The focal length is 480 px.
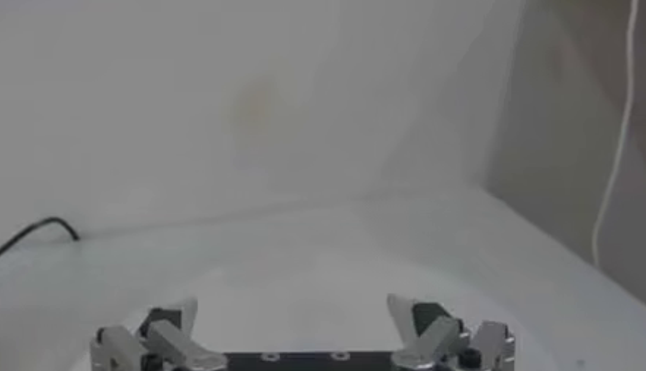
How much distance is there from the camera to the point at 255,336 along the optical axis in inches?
14.72

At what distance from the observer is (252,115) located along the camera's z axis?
23.03 inches

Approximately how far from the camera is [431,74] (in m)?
0.602

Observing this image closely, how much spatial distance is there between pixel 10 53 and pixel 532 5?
61.2 cm

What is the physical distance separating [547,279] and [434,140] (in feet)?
0.810

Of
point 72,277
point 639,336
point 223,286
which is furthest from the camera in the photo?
point 72,277

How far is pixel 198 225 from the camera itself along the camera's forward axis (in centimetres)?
60.6

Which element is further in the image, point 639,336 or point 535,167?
point 535,167

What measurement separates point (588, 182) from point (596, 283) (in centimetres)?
30.2

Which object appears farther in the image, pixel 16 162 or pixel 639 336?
pixel 16 162

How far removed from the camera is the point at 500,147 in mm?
643

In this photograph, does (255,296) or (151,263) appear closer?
(255,296)

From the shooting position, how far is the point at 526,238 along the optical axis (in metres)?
0.498

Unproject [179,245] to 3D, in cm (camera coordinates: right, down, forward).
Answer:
(-17.0, 7.1, 55.5)

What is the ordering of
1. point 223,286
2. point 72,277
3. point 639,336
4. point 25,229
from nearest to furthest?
point 639,336 → point 223,286 → point 72,277 → point 25,229

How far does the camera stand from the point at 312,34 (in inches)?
22.36

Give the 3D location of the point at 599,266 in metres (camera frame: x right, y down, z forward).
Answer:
(0.384, 0.113, 0.712)

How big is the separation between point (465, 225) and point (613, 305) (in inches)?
6.81

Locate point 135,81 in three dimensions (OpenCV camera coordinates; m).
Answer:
(-0.222, -0.123, 0.554)

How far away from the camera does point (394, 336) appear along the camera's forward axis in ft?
1.200

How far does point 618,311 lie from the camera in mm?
378

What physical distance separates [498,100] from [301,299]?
37.8 centimetres

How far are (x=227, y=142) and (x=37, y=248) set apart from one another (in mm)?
284
